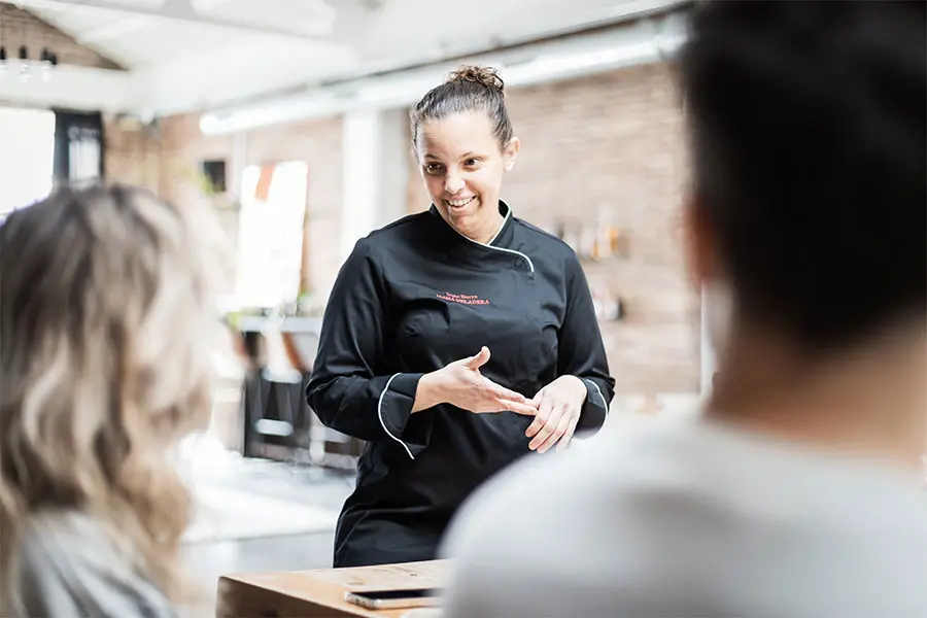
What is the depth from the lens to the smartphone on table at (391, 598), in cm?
185.0
